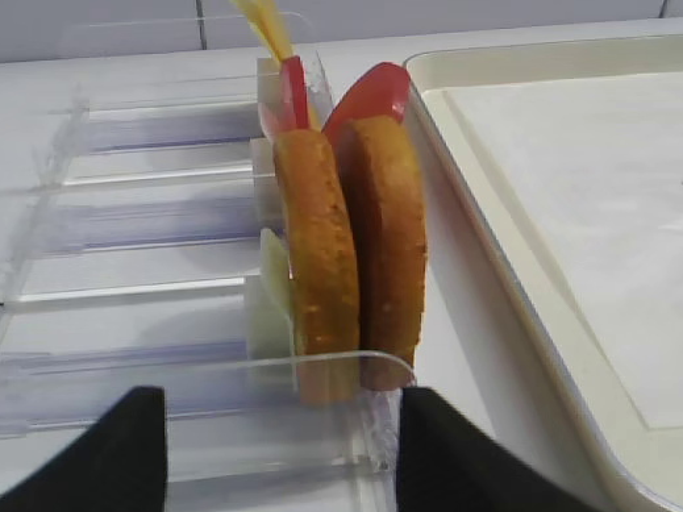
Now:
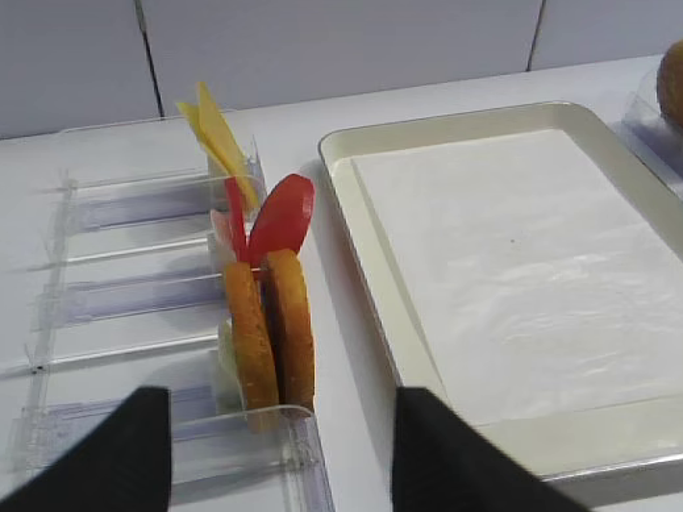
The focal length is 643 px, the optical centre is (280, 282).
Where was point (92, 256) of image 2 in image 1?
[97, 179]
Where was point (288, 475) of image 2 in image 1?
[361, 483]
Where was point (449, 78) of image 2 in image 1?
[561, 18]
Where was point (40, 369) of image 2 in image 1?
[0, 306]
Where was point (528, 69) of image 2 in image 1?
[661, 16]
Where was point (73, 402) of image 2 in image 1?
[39, 351]
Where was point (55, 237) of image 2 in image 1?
[54, 158]
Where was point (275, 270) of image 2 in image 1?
[365, 131]
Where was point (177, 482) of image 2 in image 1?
[179, 478]
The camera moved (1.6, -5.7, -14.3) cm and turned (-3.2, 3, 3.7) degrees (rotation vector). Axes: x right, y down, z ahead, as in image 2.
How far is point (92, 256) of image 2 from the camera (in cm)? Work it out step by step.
Match in image 1: (97, 179)
Lens distortion: small
Corrected for the turn = (97, 179) rotated by (3.2, -3, -3.7) degrees = (50, 153)
Parallax in y = 153 - 256 = -103 px
Pixels from centre = 153 - 282 = -129 px
Depth = (focal length * move down - pixels from centre * move ahead) / parallax = (643 * (-5.7) - (-129) * (-14.3)) / (-103) = (-3665.1 - 1844.7) / (-103) = -5509.8 / (-103) = 53.5 cm
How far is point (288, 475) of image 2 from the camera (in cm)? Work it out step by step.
Match in image 1: (361, 483)
Lens distortion: small
Corrected for the turn = (361, 483) rotated by (3.2, -3, -3.7) degrees = (337, 439)
Parallax in x = 337 - 288 = 49 px
Pixels from centre = 337 - 280 = 57 px
Depth = (focal length * move right - pixels from centre * move ahead) / parallax = (643 * 1.6 - 57 * (-14.3)) / 49 = (1028.8 - (-815.1)) / 49 = 1843.9 / 49 = 37.6 cm
